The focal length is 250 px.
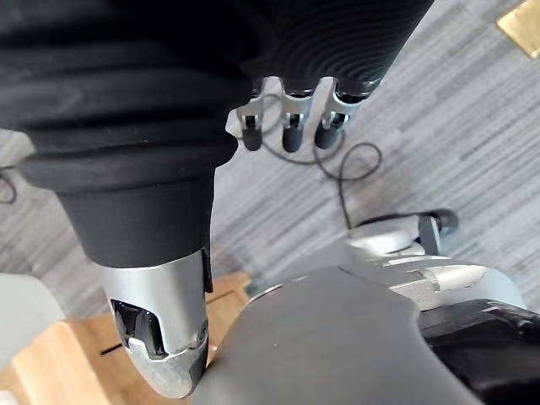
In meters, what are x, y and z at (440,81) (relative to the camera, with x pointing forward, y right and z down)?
(0.573, 0.398, -0.293)

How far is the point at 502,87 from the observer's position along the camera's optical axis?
53.9 cm

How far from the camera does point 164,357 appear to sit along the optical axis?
0.07 m

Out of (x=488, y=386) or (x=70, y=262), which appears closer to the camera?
(x=488, y=386)

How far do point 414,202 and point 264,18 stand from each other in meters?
0.60

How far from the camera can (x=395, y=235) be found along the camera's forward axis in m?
0.49

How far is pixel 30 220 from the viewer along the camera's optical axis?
2.779 ft

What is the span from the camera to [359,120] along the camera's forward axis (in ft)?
2.01

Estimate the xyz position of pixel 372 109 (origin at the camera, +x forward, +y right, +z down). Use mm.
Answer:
(608, 258, -243)

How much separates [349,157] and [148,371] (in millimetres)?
613

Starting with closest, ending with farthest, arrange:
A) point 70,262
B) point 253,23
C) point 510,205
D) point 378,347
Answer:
1. point 253,23
2. point 378,347
3. point 510,205
4. point 70,262

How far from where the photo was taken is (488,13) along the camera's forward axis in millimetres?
562

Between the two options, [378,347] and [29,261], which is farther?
[29,261]

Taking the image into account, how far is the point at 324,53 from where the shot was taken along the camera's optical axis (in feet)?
0.26

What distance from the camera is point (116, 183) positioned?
0.05 metres

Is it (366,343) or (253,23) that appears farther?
(366,343)

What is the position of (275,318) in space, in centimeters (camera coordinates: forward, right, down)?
(10.1, 0.5, 4.3)

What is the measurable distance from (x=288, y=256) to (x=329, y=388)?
0.56 m

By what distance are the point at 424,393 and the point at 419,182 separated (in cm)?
59.1

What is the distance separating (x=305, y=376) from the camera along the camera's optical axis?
7.0 cm

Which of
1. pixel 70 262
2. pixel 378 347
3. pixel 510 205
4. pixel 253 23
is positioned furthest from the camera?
pixel 70 262

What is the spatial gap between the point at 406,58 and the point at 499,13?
0.22 m

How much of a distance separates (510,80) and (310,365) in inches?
30.13
